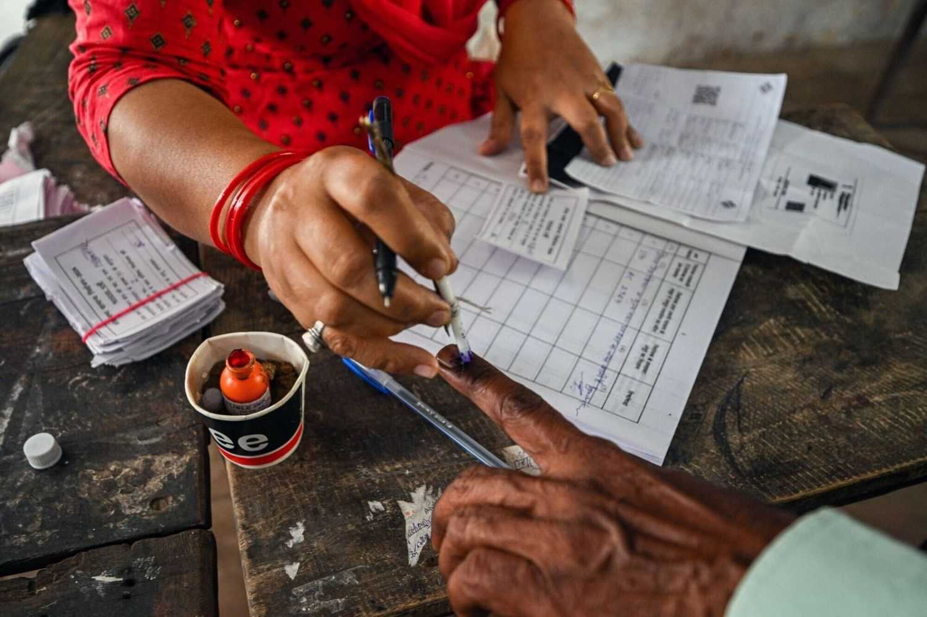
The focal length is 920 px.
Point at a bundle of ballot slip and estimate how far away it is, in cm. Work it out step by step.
Pixel: (122, 283)
Edge pixels: (35, 241), (204, 324)
Apparent size = √((204 - 35)² + (324 - 241)²) = 188 px
Physical size ≈ 13.5 cm
Distance from the camera = focal length · physical size / apparent size = 920 · 13.5 / 188 = 66.1 cm
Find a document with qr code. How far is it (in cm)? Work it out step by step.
Pixel: (691, 140)
Edge pixels: (583, 183), (782, 103)
Apparent size = √((782 - 583)² + (183 - 103)²) = 214 px
Physical size ≈ 19.1 cm
Distance from the camera = focal length · physical size / apparent size = 920 · 19.1 / 214 = 82.1 cm
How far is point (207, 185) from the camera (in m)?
0.575
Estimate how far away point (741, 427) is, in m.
0.592
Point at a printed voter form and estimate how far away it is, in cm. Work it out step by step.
Pixel: (582, 309)
Edge pixels: (402, 153), (691, 389)
Apparent size = √((691 - 402)² + (389 - 153)²) = 373 px
Physical size ≈ 27.1 cm
Distance from the camera = focal length · physical size / apparent size = 920 · 27.1 / 373 = 66.8 cm
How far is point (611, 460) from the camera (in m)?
0.473
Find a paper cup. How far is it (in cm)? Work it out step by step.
Pixel: (257, 425)
Edge pixels: (233, 333), (270, 465)
Apparent size = √((270 - 233)² + (465 - 333)²) = 137 px
Physical size ≈ 8.3 cm
Distance from the camera = focal length · physical size / apparent size = 920 · 8.3 / 137 = 55.7 cm
